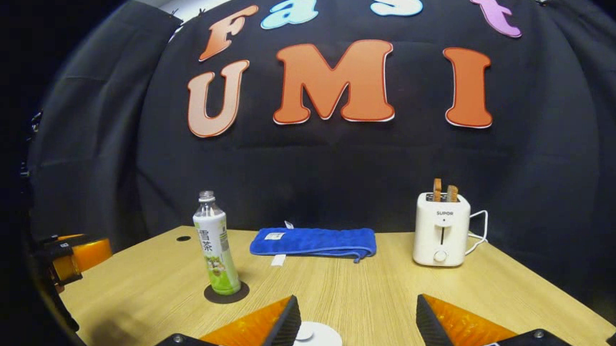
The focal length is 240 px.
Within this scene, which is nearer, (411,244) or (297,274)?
(297,274)

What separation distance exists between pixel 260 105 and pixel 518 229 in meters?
0.970

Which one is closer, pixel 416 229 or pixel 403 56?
pixel 416 229

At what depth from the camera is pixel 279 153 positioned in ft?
2.394

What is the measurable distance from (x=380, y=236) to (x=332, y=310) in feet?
1.349

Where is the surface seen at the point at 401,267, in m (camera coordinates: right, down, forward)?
(0.207, 0.241, 0.447)

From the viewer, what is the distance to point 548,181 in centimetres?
41.1

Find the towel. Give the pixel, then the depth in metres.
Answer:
[315,242], 0.573 metres

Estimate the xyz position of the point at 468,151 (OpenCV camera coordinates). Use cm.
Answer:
(48.1, -9.3, 57.6)

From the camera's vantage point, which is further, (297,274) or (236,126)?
(236,126)

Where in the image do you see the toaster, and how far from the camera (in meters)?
[441, 229], 0.413 meters

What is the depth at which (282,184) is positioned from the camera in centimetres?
74.2

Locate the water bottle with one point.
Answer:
(215, 245)

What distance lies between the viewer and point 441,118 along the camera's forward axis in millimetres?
590

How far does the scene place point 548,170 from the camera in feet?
1.357

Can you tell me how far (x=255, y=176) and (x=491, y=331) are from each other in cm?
75.0

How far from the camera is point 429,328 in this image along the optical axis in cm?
8.3

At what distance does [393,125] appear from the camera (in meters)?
0.635

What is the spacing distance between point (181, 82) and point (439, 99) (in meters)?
0.952

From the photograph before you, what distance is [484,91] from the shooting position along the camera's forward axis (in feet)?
1.718
